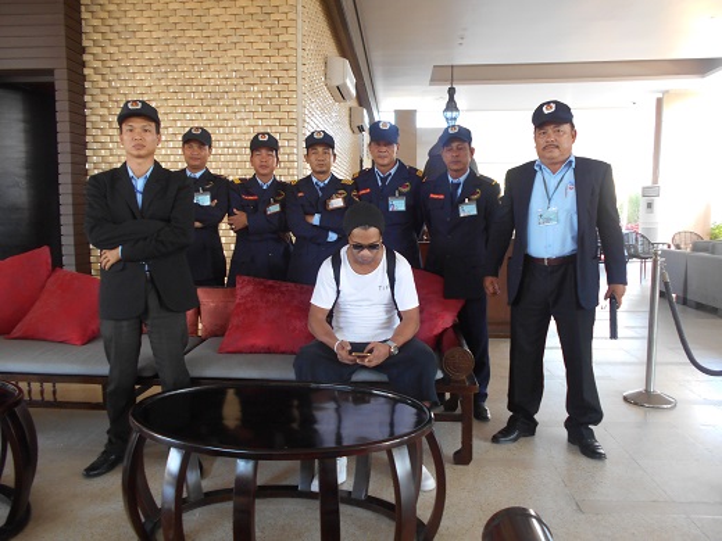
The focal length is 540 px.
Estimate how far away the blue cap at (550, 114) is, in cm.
264.9
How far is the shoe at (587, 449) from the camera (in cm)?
271.1
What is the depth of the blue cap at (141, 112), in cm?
235.5
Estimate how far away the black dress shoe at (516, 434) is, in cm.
288.3
